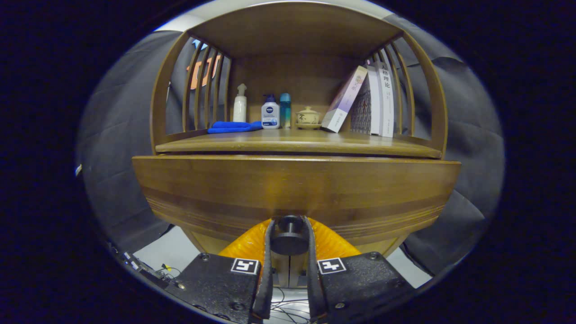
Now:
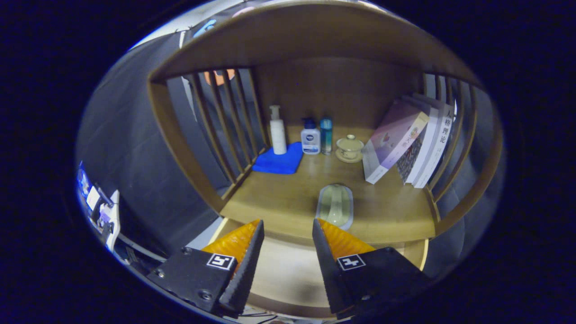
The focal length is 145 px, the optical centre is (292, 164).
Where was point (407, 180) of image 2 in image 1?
[372, 128]
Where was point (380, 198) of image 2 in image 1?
[349, 135]
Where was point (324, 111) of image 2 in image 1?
[285, 91]
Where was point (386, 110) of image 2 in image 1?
[338, 88]
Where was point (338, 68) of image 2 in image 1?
[297, 60]
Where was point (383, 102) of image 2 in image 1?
[334, 82]
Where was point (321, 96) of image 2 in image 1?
[281, 79]
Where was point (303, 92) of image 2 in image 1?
[268, 77]
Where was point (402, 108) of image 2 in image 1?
[349, 76]
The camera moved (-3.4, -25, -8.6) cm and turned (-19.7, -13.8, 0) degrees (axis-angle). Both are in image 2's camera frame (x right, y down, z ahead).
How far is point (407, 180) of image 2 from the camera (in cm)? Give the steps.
In image 1: (372, 128)
Lens distortion: too large to triangulate
Estimated depth ≈ 29.7 cm
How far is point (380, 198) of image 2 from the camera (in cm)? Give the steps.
In image 1: (349, 135)
Lens distortion: too large to triangulate
Estimated depth ≈ 29.3 cm
